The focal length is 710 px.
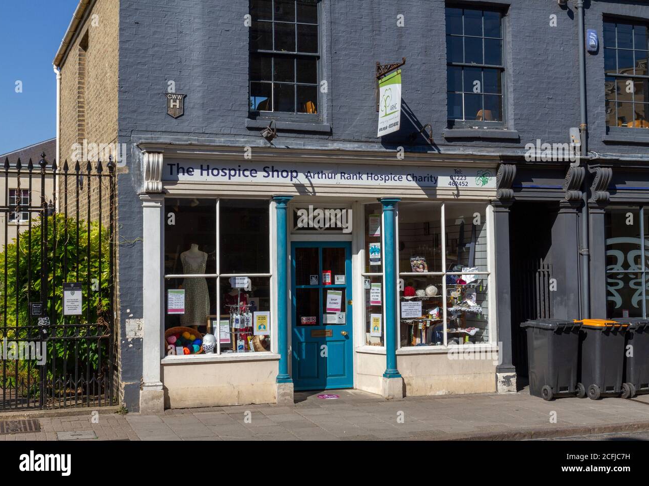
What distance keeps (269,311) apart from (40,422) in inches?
139

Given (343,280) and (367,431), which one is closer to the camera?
(367,431)

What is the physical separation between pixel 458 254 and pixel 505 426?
3.58 m

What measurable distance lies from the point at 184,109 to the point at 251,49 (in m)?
1.48

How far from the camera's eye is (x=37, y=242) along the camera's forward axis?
436 inches

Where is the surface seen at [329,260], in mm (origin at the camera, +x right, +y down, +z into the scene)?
(85, 285, 11797)

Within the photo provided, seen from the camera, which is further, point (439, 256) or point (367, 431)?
point (439, 256)

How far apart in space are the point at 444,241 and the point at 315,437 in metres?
4.54

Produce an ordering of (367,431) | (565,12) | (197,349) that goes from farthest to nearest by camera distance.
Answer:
(565,12) > (197,349) > (367,431)

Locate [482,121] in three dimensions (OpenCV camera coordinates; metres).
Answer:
(2.71, -2.09, 12.12)

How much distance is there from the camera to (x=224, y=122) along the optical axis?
1061cm

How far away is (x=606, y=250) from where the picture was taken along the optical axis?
12.8 metres

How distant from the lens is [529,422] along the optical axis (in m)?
9.38

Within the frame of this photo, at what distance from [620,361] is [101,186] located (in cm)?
836

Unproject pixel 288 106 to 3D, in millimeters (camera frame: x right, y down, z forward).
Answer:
(-566, -2171, 11219)

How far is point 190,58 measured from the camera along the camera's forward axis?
10493 mm

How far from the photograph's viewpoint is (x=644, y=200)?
1270 cm

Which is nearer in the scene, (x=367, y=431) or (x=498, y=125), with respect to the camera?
(x=367, y=431)

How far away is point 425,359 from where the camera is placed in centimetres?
1144

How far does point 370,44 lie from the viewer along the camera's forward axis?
37.4 ft

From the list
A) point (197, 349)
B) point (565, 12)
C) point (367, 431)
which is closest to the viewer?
point (367, 431)

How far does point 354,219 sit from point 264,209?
68.6 inches

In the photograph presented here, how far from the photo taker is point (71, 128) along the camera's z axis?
14.8 m
